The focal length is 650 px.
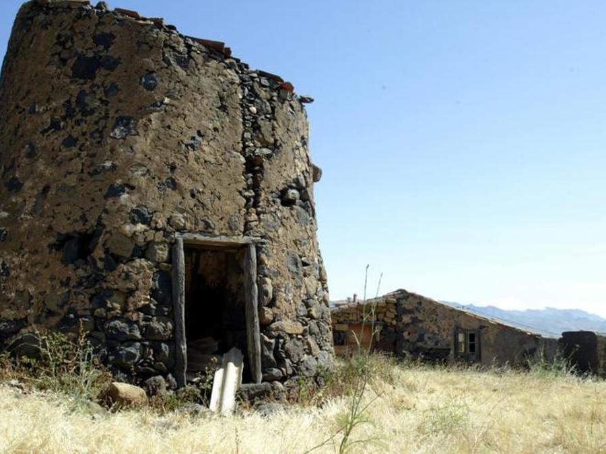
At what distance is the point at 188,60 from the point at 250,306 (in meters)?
2.87

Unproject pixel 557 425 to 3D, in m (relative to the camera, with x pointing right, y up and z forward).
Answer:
(2.68, -2.09, 6.85)

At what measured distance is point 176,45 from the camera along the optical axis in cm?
725

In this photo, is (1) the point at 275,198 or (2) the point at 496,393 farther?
(2) the point at 496,393

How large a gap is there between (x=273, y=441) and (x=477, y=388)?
6.12 metres

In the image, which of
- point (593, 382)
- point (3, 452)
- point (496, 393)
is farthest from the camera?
point (593, 382)

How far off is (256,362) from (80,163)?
283 cm

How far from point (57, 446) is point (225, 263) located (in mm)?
4861

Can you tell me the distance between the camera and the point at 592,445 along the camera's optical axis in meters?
5.68

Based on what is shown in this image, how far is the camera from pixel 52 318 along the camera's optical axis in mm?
6274

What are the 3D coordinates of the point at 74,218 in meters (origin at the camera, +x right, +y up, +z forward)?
(-2.34, 0.08, 6.55)

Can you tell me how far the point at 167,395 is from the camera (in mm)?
6249

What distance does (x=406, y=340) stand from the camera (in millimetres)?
15727

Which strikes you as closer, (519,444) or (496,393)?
(519,444)

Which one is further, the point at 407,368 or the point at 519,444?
the point at 407,368

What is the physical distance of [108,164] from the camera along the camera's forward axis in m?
6.64

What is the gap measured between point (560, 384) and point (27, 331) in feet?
28.1

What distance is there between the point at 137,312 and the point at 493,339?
1114 centimetres

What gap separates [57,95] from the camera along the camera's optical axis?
23.0ft

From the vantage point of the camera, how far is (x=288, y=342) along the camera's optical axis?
736cm

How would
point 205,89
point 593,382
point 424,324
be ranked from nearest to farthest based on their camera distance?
point 205,89
point 593,382
point 424,324

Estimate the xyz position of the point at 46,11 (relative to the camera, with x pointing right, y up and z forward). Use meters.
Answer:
(-2.95, 2.48, 7.36)

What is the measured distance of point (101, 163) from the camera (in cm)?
665
